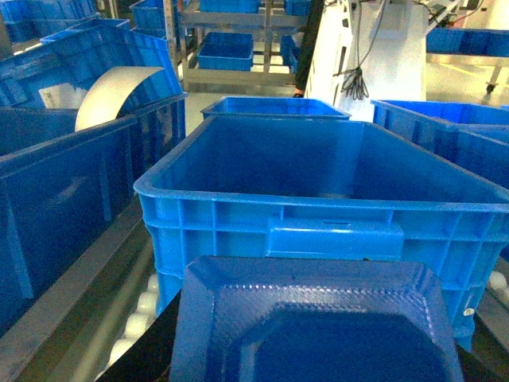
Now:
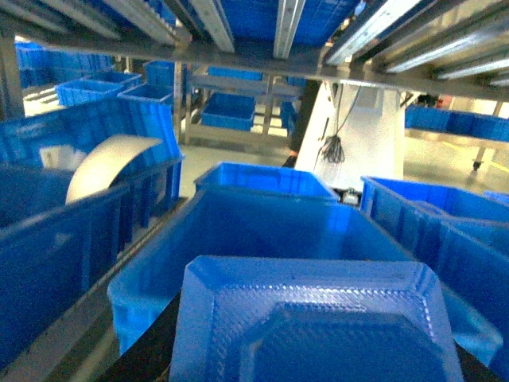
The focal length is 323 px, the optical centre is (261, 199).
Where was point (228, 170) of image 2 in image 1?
[233, 104]
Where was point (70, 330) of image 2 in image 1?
[101, 252]
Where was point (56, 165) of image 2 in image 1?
[59, 104]
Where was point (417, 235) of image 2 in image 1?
[434, 143]
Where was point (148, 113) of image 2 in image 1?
[144, 46]
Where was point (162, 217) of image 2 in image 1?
hidden
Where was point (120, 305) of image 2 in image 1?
[148, 197]
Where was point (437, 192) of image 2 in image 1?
[451, 109]
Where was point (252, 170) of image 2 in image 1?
[258, 103]
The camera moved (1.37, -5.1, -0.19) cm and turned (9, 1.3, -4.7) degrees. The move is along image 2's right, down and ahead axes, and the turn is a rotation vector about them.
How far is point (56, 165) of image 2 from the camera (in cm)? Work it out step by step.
Match in image 1: (59, 104)
Lens distortion: small
With the camera's turn undone = (59, 104) rotated by (-9, -1.3, 4.7) degrees = (63, 140)
Shift in y = 140 - 165 = -25 px
Pixels from centre = 140 - 199 = -59 px
Depth = (focal length * move down - pixels from centre * move ahead) / shift = (323 * (-5.1) - (-59) * (-0.19)) / (-25) = (-1647.3 - 11.21) / (-25) = -1658.51 / (-25) = 66.3 cm
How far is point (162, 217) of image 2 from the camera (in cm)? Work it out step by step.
Match in image 1: hidden, so can't triangulate
Depth by eye ≈ 91.8 cm
